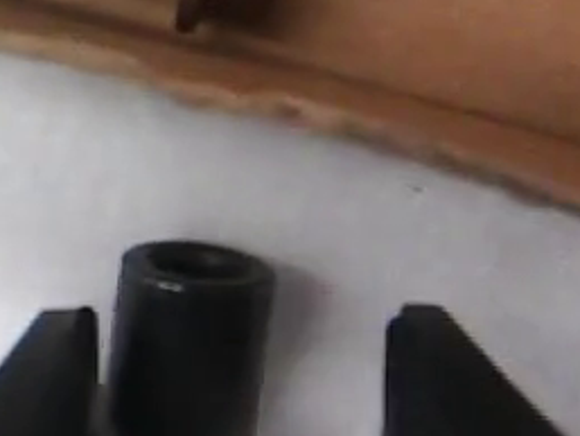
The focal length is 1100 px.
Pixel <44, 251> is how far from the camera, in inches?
The camera is 5.7 inches from pixel <44, 251>.

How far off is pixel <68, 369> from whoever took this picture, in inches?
4.0 inches, roughly.

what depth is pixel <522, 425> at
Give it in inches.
3.7 inches or so.

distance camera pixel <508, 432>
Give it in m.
Roughly 0.093 meters from the viewpoint.

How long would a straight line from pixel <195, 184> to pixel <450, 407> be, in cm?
It comes to 5.7 centimeters.

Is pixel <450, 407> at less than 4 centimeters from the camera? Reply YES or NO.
NO

